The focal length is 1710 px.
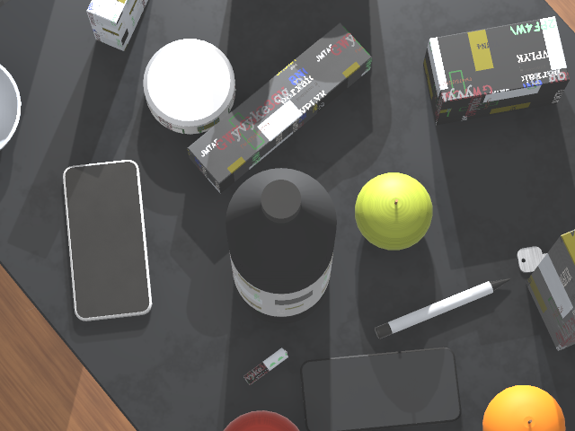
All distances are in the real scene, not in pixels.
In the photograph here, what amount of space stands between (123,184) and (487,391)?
0.385 metres

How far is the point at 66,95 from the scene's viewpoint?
161.9cm

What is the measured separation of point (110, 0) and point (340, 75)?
221mm

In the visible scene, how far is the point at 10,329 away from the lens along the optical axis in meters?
2.359

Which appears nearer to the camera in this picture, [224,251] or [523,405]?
[523,405]

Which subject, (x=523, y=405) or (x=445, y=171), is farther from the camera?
(x=445, y=171)

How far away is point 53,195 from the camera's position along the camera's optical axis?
1.597 m

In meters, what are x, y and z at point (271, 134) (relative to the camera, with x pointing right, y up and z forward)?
(-0.014, 0.075, 1.571)

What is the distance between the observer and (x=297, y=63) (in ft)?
5.205

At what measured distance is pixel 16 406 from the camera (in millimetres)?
2335

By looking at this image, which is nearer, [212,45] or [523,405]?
[523,405]

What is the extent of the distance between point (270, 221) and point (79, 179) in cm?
35.3

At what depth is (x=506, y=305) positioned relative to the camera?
5.167ft

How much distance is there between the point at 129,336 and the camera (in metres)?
1.568

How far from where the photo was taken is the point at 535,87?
1547mm

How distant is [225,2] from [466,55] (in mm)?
246

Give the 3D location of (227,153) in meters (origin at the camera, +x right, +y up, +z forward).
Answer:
(-0.055, 0.056, 1.567)

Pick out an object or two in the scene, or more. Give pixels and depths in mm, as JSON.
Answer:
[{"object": "key", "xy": [530, 259], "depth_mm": 1581}]
